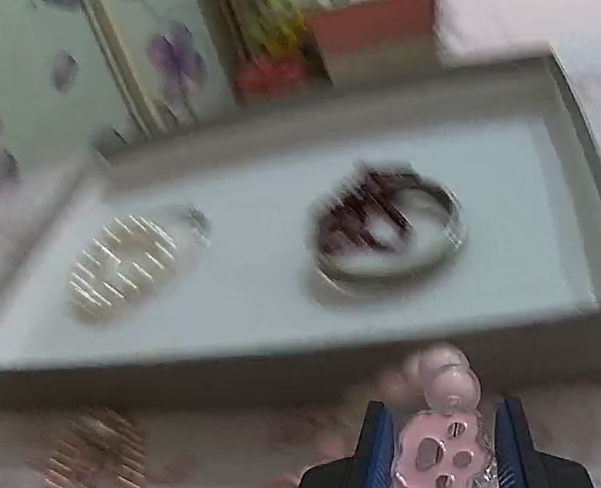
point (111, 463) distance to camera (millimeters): 211
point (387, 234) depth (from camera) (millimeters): 252
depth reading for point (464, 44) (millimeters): 1215
